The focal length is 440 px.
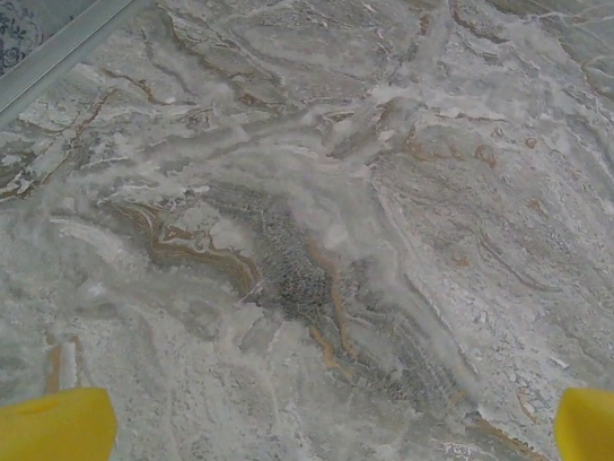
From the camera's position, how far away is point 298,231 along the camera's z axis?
0.739ft

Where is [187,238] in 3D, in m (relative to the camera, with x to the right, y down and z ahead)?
(-0.058, 0.004, 0.218)

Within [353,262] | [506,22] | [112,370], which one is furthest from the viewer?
[506,22]

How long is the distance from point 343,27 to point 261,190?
142 millimetres

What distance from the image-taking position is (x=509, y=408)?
0.630 feet

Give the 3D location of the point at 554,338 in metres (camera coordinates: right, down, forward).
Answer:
(0.122, 0.053, 0.210)

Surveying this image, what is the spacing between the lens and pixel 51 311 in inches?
7.72

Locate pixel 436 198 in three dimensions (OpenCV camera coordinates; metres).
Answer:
(0.071, -0.018, 0.242)

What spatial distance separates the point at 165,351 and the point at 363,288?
3.72 inches

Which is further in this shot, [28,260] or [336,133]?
[336,133]

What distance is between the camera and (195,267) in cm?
21.1

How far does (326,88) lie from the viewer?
27.3 cm

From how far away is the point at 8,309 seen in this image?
0.195 m

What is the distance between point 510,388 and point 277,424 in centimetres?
10.8

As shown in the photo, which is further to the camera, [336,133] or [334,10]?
[334,10]

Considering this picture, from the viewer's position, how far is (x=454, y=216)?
0.238 meters

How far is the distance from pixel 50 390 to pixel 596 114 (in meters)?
0.345

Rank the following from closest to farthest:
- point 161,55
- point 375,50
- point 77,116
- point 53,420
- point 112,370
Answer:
1. point 53,420
2. point 112,370
3. point 77,116
4. point 161,55
5. point 375,50

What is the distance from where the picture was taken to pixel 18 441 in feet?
0.227

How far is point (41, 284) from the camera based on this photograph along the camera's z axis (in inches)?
7.93

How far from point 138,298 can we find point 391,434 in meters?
0.126

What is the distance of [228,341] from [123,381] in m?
0.045

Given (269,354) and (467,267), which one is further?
(467,267)
